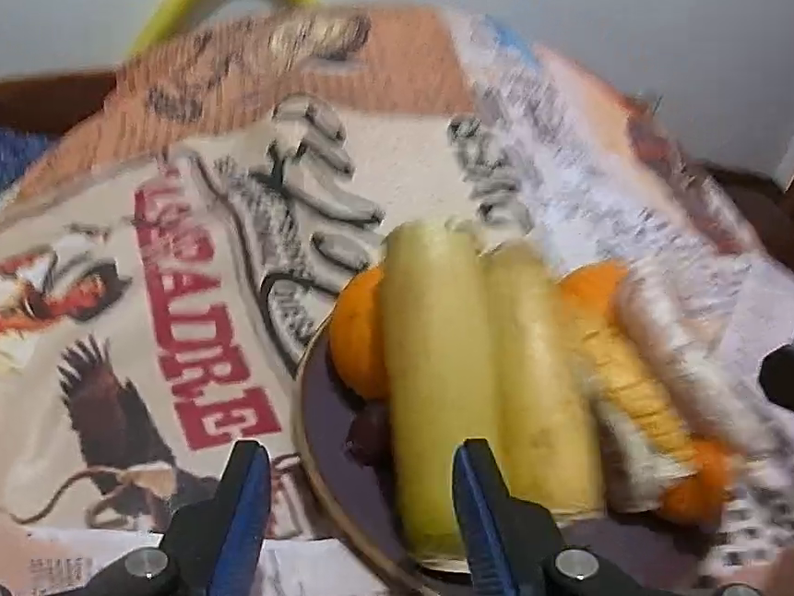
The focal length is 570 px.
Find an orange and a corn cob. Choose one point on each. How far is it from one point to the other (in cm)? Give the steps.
Orange: pixel (360, 332), depth: about 21.2 cm
Corn cob: pixel (627, 387), depth: about 19.0 cm
Gap across the image: about 9.9 cm
Depth gap = 21.2 - 19.0 = 2.2 cm
Straight-line distance = sqrt(gap across the image^2 + depth gap^2) = sqrt(9.9^2 + 2.2^2) = 10.1 cm
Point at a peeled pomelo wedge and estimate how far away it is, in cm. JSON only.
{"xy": [678, 337], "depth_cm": 19.2}
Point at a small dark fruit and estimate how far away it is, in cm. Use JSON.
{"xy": [369, 424], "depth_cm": 20.8}
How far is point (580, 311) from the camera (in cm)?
21.8
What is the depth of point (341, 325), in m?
0.220
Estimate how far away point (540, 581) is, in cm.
7.5
